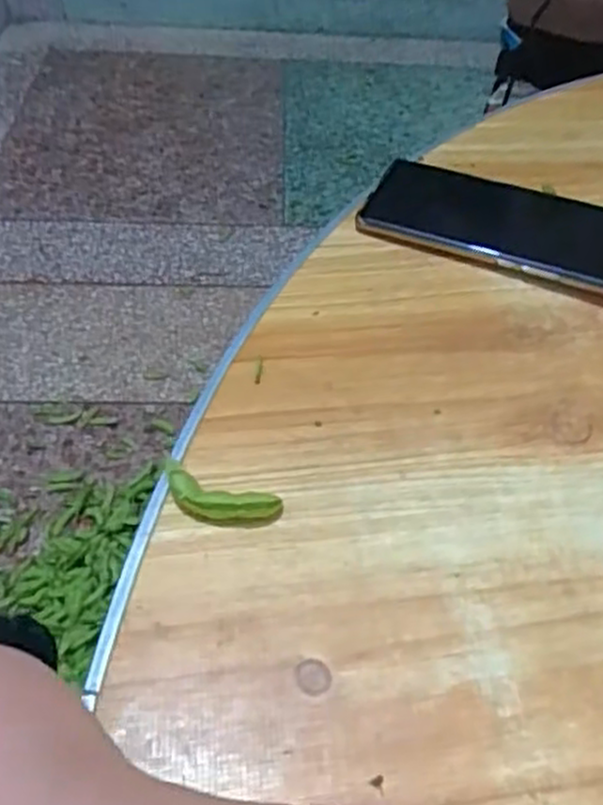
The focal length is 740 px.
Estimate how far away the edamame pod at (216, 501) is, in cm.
31.3
